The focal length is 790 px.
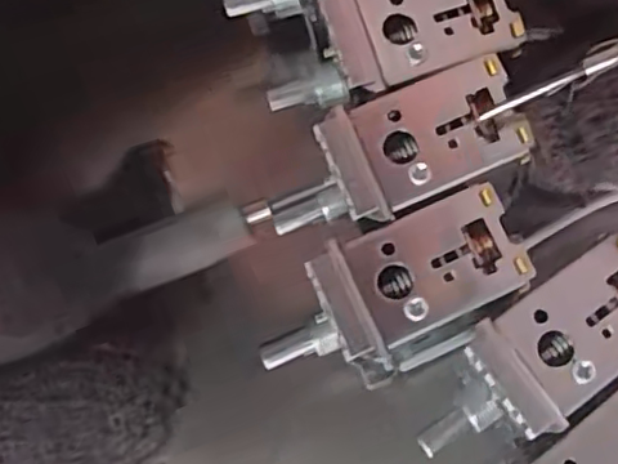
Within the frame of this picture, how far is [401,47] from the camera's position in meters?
0.157

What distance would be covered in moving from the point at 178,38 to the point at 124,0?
0.063 ft

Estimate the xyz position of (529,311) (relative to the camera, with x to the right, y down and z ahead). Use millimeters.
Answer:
(41, 15, 140)

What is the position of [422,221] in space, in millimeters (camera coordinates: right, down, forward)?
(22, -2, 147)

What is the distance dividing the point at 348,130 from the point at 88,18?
0.147m

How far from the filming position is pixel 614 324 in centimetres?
13.7

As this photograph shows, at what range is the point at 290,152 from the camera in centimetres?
27.9

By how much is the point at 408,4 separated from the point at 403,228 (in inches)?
1.85

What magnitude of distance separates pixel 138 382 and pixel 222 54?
0.530ft

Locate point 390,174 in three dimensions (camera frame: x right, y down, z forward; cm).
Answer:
(1.6, -1.1, 14.9)

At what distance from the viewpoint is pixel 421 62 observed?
155mm

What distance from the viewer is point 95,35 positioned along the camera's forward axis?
26.9 cm

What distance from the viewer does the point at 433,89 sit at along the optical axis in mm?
152

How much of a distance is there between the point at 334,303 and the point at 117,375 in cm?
3.8

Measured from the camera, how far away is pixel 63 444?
0.137 metres

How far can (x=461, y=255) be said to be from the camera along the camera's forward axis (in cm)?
14.5

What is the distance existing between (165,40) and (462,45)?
0.470ft

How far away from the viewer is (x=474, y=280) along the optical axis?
0.144m
